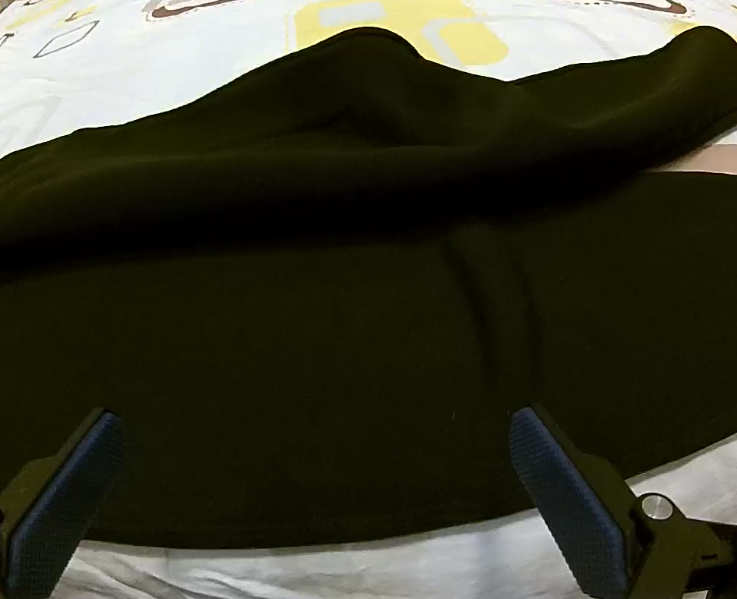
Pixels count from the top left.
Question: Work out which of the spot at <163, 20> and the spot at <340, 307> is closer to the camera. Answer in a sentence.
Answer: Between the spot at <163, 20> and the spot at <340, 307>, the one that comes first in depth is the spot at <340, 307>.

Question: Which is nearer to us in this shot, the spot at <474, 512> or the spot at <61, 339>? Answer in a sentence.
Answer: Of the spot at <474, 512> and the spot at <61, 339>, the one in front from the camera's view is the spot at <474, 512>.

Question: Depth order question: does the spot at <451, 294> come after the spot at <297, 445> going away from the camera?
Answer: Yes

